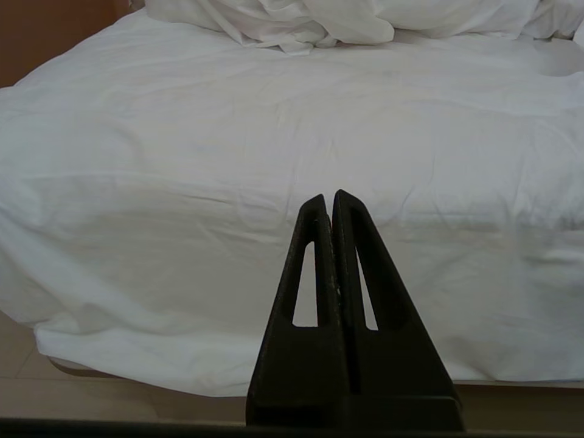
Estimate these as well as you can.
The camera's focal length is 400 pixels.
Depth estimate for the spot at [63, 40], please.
approximately 180.4 cm
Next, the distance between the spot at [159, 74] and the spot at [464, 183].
approximately 39.0 cm
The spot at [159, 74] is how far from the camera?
approximately 50.8 cm
